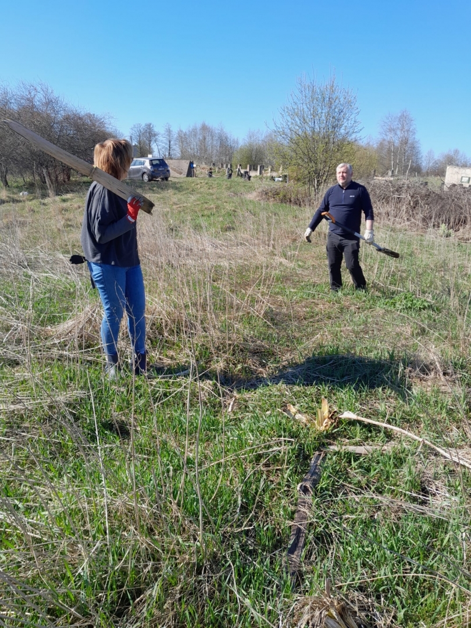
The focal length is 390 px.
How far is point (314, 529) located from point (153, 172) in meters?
26.9

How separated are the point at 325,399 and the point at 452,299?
2.13 meters

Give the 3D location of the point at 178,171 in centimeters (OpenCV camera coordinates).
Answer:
(-572, -1435, 3888)

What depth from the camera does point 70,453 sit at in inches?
85.0

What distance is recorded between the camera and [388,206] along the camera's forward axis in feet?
35.7

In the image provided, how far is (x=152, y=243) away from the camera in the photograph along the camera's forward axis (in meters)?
5.70

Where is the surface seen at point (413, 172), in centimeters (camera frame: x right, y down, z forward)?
(2533, -2011, 5491)

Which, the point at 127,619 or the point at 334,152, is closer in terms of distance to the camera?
the point at 127,619

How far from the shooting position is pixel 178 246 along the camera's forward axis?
5.23 m

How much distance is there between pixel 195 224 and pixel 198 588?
1054 centimetres

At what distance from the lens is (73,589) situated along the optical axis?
1367 millimetres

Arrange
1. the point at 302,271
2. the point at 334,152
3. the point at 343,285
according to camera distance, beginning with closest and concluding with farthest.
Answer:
the point at 343,285
the point at 302,271
the point at 334,152

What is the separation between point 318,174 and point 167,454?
18.0 m

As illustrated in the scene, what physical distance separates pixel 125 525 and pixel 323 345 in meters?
2.42

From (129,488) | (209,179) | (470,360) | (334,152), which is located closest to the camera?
(129,488)

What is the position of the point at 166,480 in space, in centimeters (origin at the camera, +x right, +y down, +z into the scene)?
(-34, 81, 187)

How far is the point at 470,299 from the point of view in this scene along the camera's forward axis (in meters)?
4.77

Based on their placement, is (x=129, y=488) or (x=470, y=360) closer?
(x=129, y=488)

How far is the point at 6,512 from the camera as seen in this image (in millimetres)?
1456

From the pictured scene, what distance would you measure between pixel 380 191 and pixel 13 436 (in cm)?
1456

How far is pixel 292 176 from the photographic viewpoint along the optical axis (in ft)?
61.5

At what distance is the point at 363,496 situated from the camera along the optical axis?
1843 millimetres
